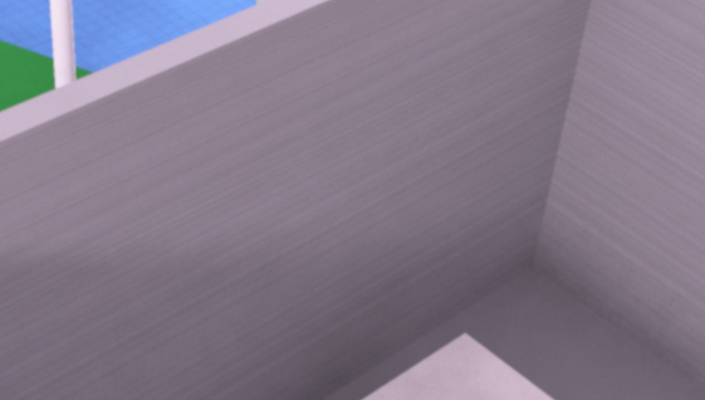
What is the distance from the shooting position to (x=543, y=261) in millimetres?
711

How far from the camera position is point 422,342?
2.205 feet

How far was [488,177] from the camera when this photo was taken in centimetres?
63.7

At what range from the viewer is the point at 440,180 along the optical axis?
60.9cm

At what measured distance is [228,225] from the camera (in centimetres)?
51.9

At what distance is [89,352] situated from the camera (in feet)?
1.647

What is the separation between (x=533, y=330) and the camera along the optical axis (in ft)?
2.245

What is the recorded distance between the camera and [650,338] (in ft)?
2.217
